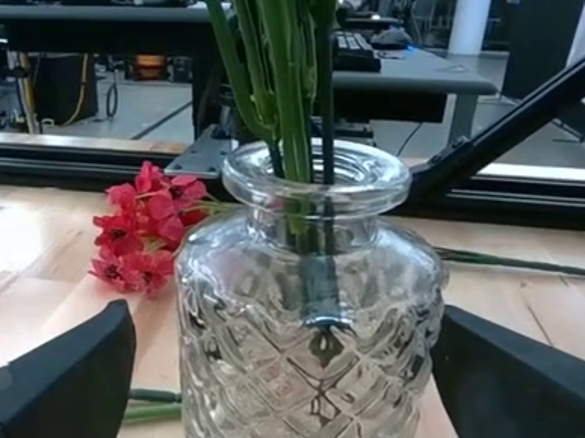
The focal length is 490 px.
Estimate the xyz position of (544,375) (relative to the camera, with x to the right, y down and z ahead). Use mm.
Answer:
(37, 23, 75)

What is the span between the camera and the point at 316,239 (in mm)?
87

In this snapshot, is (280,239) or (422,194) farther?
(422,194)

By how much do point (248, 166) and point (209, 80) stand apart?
0.673 m

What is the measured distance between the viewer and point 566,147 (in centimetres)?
392.1

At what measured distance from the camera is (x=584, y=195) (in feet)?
1.489

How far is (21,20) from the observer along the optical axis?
701 mm

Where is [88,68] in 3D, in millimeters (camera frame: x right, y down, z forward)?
(-1524, -1122, 3535)

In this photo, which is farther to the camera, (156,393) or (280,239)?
(156,393)

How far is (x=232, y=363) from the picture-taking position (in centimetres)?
9.0

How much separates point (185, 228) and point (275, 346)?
0.772 feet

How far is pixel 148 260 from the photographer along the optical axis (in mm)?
287

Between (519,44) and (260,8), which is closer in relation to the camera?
(260,8)

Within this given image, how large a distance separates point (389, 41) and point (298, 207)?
3.671ft

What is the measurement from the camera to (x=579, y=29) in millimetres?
3996

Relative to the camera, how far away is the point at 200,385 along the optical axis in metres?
0.096

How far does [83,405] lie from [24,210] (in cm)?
36.4

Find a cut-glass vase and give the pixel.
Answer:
(310,339)
